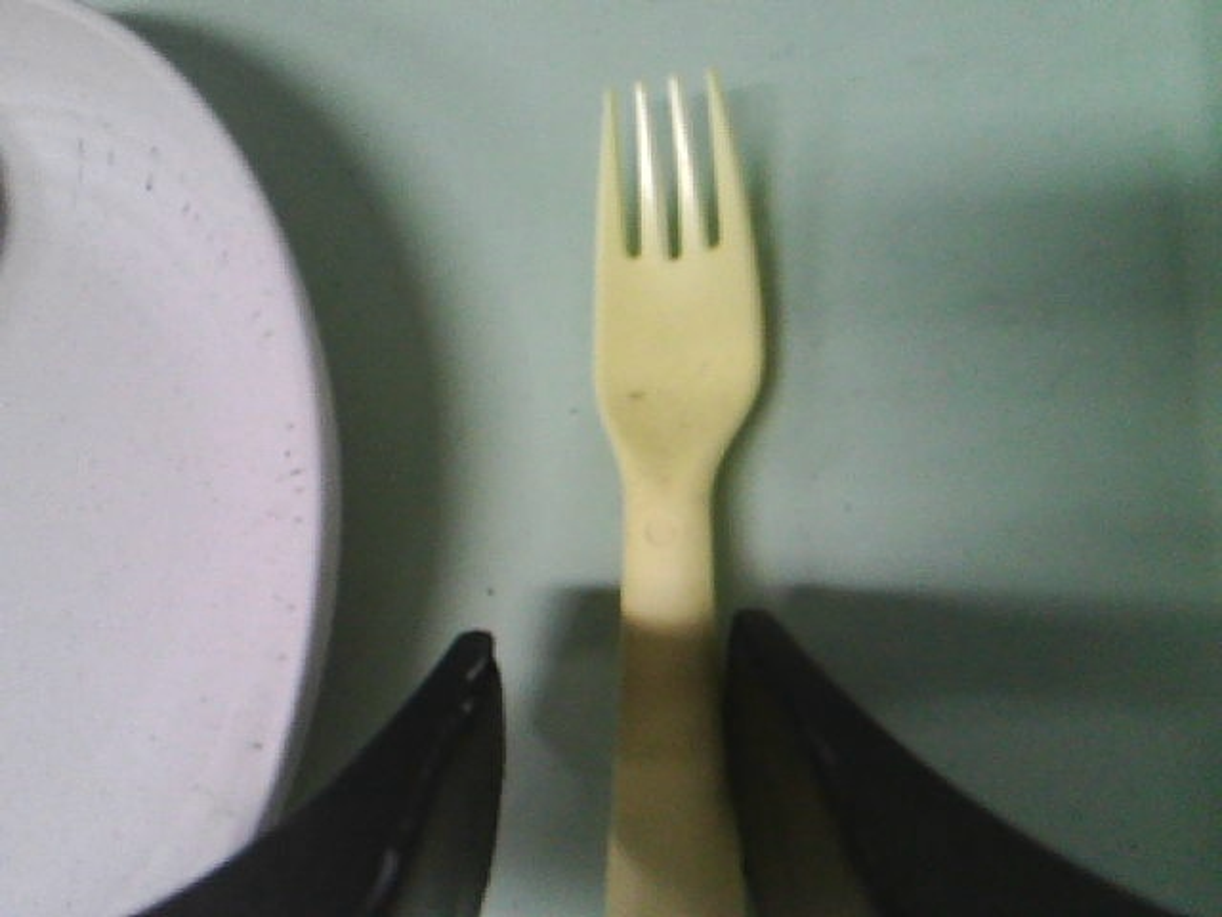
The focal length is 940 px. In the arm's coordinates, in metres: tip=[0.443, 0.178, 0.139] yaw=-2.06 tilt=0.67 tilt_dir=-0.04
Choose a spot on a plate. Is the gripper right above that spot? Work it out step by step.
Plate: pixel (167, 495)
Where the gripper would land: (643, 692)
Error right in the picture ≈ -0.083 m
Error up in the picture ≈ 0.033 m
Picture right, in the arm's axes = (cos(yaw), sin(yaw)) = (cos(-2.06), sin(-2.06)) = (-0.470, -0.883)
Picture up, in the arm's axes = (-sin(yaw), cos(yaw)) = (0.883, -0.470)
Move = error right × picture right + error up × picture up = -0.083 × (-0.470, -0.883) + 0.033 × (0.883, -0.470) = (0.068, 0.058) m
New position = tip + move = (0.443, 0.178) + (0.068, 0.058) = (0.511, 0.236) m
Length of the move = √(0.068² + 0.058²) = 0.089 m
Lined up (within 0.02 m)? 0.089 ≥ 0.02, so no
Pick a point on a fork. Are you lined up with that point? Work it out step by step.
Fork: pixel (676, 297)
Where the gripper would land: (643, 692)
Error right in the picture ≈ 0.006 m
Error up in the picture ≈ 0.055 m
Picture right, in the arm's axes = (cos(yaw), sin(yaw)) = (cos(-2.06), sin(-2.06)) = (-0.470, -0.883)
Picture up, in the arm's axes = (-sin(yaw), cos(yaw)) = (0.883, -0.470)
Move = error right × picture right + error up × picture up = 0.006 × (-0.470, -0.883) + 0.055 × (0.883, -0.470) = (0.046, -0.031) m
New position = tip + move = (0.443, 0.178) + (0.046, -0.031) = (0.489, 0.147) m
Length of the move = √(0.046² + (-0.031)²) = 0.055 m
Lined up (within 0.02 m)? 0.055 ≥ 0.02, so no
